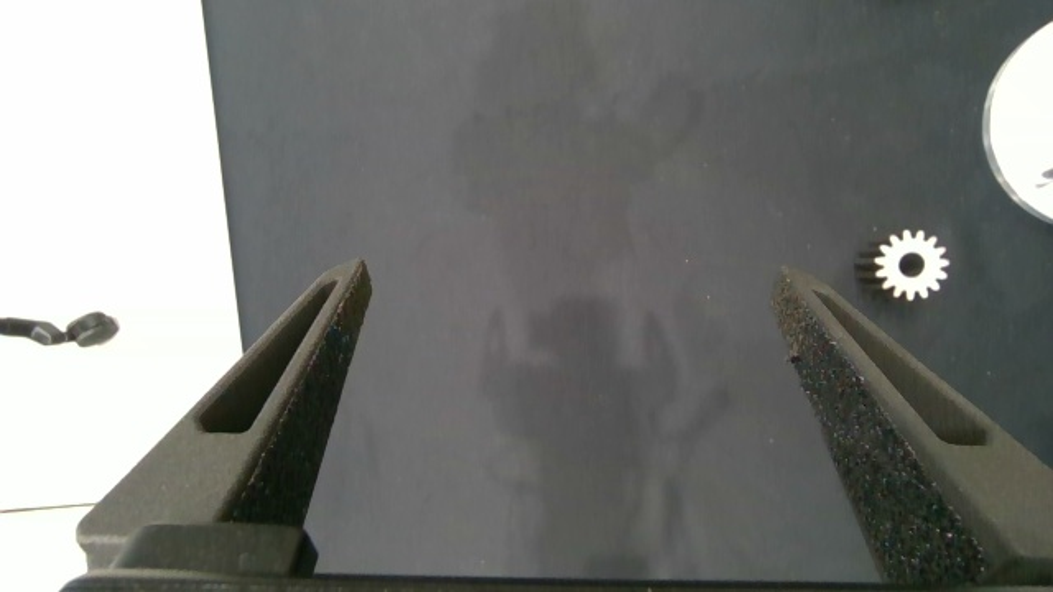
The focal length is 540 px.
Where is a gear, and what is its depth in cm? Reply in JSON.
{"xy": [909, 263], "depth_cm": 33.0}
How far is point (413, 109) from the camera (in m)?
0.372
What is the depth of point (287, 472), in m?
0.081
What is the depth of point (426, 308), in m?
0.375
